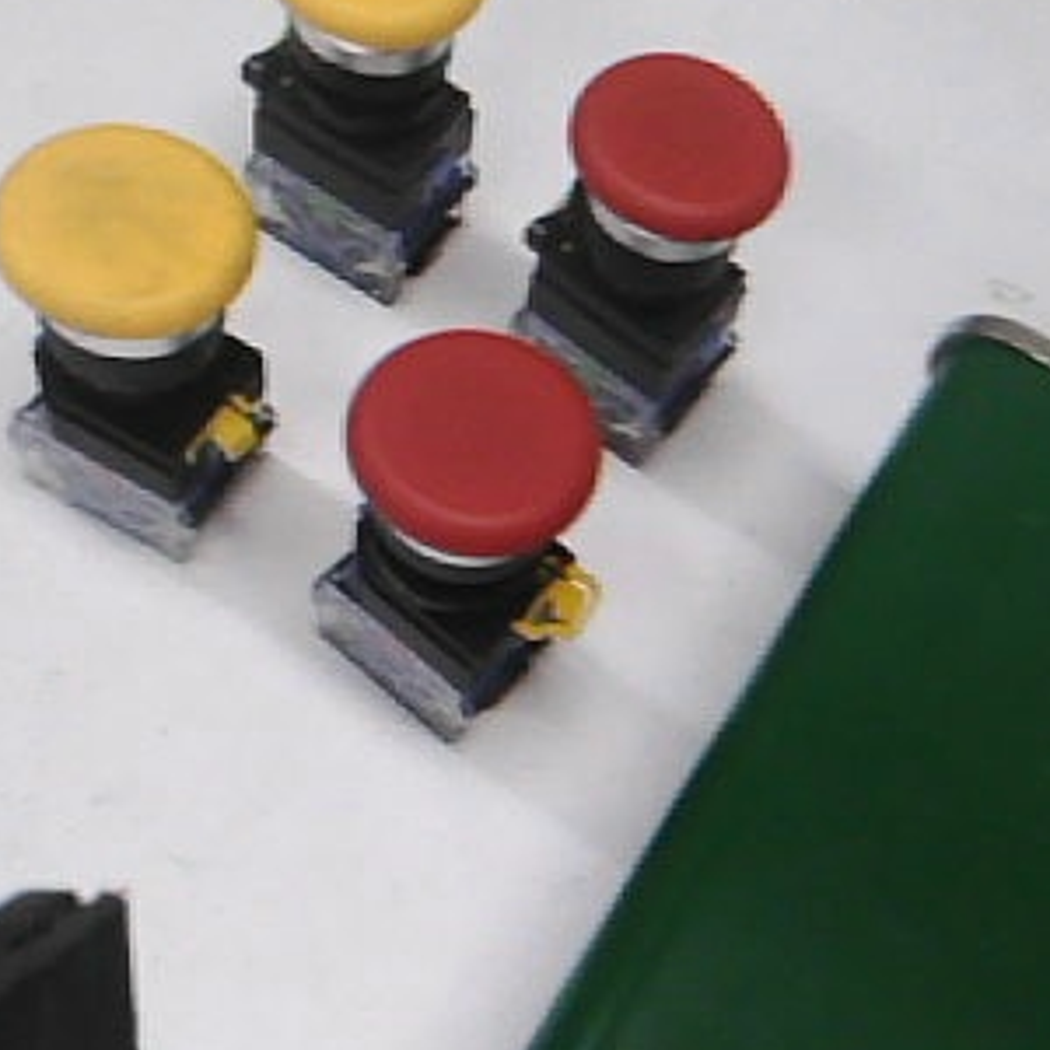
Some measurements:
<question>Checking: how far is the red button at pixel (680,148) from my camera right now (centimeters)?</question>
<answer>Roughly 28.6 centimeters from the viewpoint.</answer>
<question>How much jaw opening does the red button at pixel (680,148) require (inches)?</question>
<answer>About 1.4 inches.</answer>
